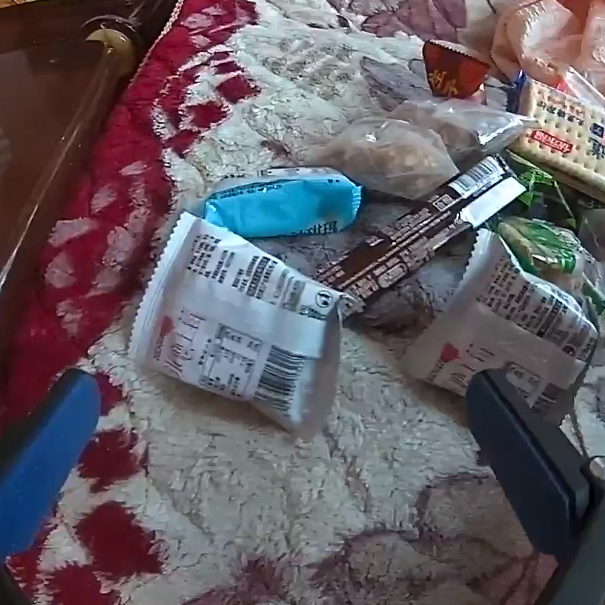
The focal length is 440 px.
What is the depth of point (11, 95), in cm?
27.2
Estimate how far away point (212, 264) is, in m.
0.158
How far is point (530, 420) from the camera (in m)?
0.076
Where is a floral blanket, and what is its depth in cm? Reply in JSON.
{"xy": [205, 545], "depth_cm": 12.5}
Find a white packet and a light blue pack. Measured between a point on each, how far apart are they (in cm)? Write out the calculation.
White packet: pixel (229, 322), depth ≈ 15.1 cm
Light blue pack: pixel (277, 202), depth ≈ 18.3 cm
Offset across the image ≈ 4.8 cm
Depth offset = 18.3 − 15.1 = 3.2 cm
Straight-line distance = √(offset across the image² + depth offset²) = √(4.8² + 3.2²) = 5.8 cm
